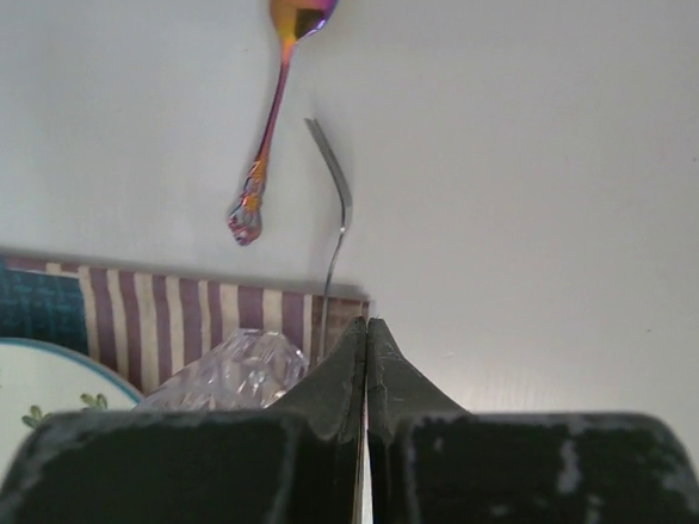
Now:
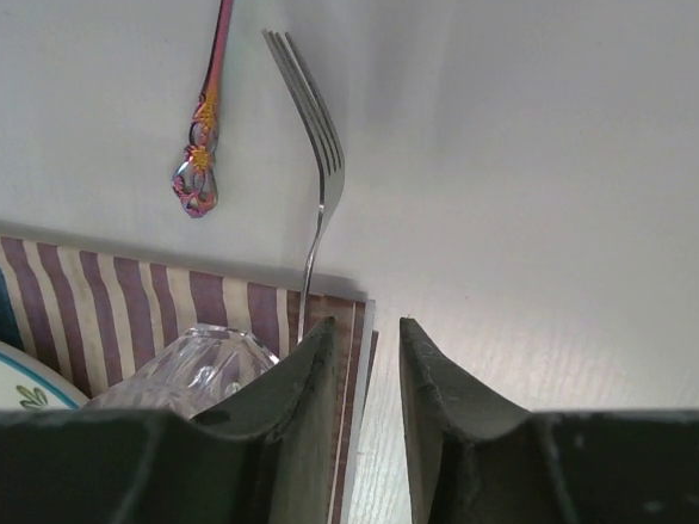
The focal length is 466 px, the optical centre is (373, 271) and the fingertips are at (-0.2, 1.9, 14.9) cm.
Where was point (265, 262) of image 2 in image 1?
[294, 276]
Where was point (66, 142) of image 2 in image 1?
[149, 196]
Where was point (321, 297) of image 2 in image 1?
[338, 299]
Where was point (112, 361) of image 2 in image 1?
[165, 365]
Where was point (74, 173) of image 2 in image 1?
[152, 217]
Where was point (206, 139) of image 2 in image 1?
[256, 188]
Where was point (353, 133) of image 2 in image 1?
[359, 183]
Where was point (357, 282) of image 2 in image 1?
[361, 287]
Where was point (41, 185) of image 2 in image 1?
[125, 227]
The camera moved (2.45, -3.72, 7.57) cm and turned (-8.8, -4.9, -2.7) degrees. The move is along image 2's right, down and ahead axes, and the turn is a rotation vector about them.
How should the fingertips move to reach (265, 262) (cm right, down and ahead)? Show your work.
Match in image 1: (294, 276)
Lens distortion: small
Without the rotation = (294, 276) rotated by (8.8, 4.9, 2.7) degrees = (335, 201)
Disparity in x = 335 - 265 = 70 px
Pixels from centre = 335 - 373 = -38 px
Depth = (focal length * move right - pixels from centre * move ahead) / disparity = (466 * 2.45 - (-38) * 7.57) / 70 = (1141.7 - (-287.66)) / 70 = 1429.36 / 70 = 20.4 cm
Right of the camera = (x - centre x) * depth / focal length = (265 - 373) * 20.4 / 466 = -4.7 cm
Down from the camera = (y - centre y) * depth / focal length = (262 - 271) * 20.4 / 466 = -0.4 cm
Offset = (right, down, depth) - fingertips = (-4.7, -0.4, 20.4) - (-0.2, 1.9, 14.9) = (-4.5, -2.3, 5.5) cm
Between the fingers? no
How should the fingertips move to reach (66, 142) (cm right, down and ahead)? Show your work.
Match in image 1: (149, 196)
Lens distortion: small
Without the rotation = (149, 196) rotated by (8.8, 4.9, 2.7) degrees = (194, 115)
Disparity in x = 194 - 66 = 128 px
Pixels from centre = 194 - 373 = -179 px
Depth = (focal length * move right - pixels from centre * move ahead) / disparity = (466 * 2.45 - (-179) * 7.57) / 128 = (1141.7 - (-1355.03)) / 128 = 2496.73 / 128 = 19.5 cm
Right of the camera: about -13.0 cm
Down from the camera: about -5.5 cm
Offset = (right, down, depth) - fingertips = (-13.0, -5.5, 19.5) - (-0.2, 1.9, 14.9) = (-12.8, -7.4, 4.6) cm
Between the fingers? no
